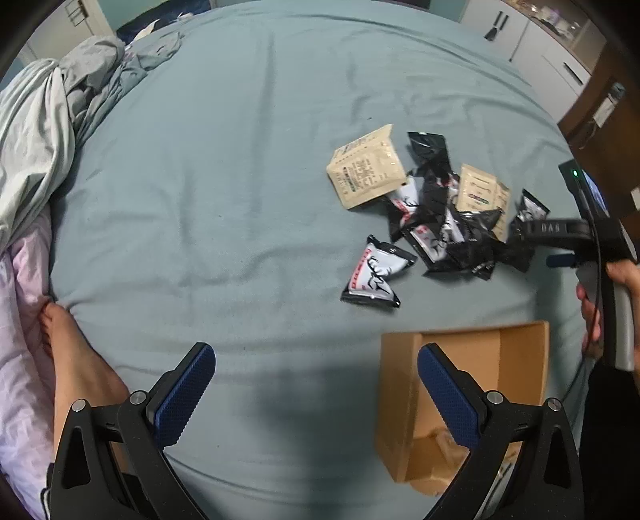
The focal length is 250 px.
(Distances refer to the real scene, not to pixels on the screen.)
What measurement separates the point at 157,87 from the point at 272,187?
36.4 cm

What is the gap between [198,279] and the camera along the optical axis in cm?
23.1

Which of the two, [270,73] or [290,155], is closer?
[290,155]

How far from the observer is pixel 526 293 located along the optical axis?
0.246m

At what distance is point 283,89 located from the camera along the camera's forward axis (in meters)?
0.288

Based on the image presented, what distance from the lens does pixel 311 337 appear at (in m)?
0.227

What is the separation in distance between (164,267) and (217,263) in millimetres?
65

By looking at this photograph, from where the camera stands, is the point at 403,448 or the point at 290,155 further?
the point at 290,155

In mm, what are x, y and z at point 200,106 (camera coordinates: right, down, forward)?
(-175, -246, 279)

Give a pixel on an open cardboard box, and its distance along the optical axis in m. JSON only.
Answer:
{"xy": [520, 352], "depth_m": 0.196}

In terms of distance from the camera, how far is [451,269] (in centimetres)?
22.4

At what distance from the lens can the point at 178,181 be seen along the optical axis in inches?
9.91

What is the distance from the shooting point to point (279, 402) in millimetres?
213

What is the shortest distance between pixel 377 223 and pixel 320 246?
0.218 ft

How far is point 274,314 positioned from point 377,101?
32.3 centimetres

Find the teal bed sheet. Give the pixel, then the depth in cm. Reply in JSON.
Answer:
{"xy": [239, 180], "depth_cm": 25.5}

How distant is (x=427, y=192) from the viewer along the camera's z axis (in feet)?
0.697

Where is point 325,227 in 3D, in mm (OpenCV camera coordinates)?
(8, -44, 249)

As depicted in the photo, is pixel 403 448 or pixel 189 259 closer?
pixel 403 448
